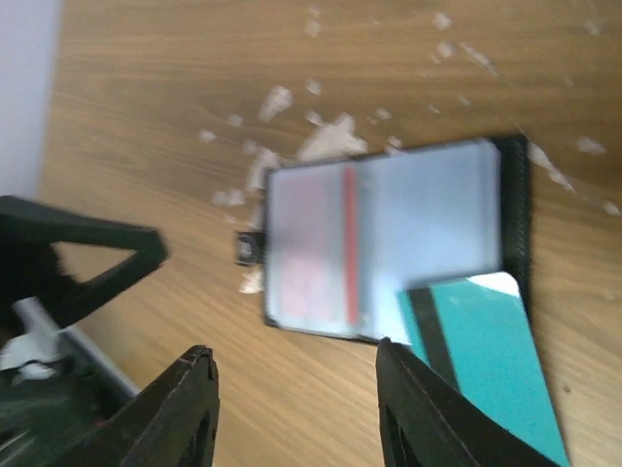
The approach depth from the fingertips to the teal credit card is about 68 mm.
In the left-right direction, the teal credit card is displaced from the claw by 76 mm to the right.
